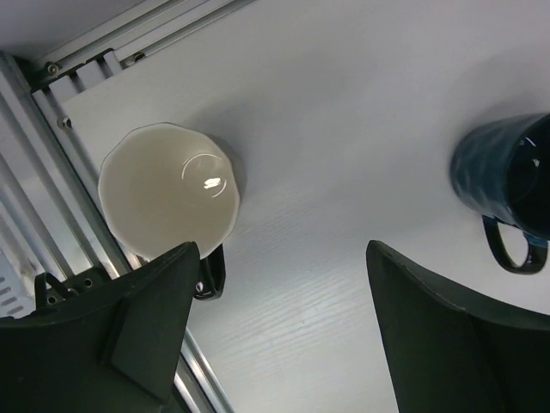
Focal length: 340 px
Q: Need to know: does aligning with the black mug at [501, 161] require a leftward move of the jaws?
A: no
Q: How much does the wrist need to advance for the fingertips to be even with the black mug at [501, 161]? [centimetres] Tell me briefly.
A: About 8.7 centimeters, forward only.
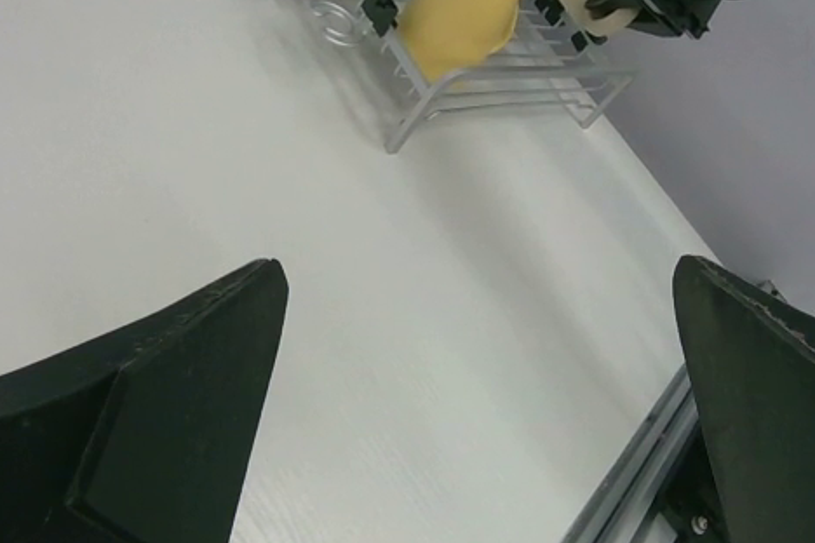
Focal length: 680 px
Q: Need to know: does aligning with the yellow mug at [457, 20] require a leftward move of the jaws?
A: yes
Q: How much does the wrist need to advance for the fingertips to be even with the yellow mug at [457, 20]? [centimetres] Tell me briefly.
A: About 36.2 centimeters, forward only.
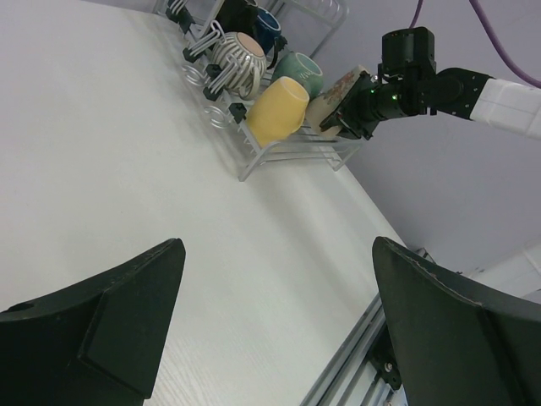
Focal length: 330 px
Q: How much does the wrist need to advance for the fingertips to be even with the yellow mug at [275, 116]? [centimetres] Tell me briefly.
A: About 36.1 centimeters, forward only.
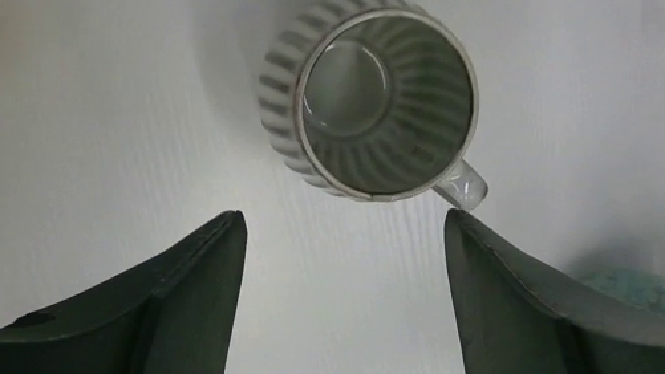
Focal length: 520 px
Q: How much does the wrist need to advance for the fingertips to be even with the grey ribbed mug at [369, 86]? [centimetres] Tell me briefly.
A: About 14.4 centimeters, forward only.
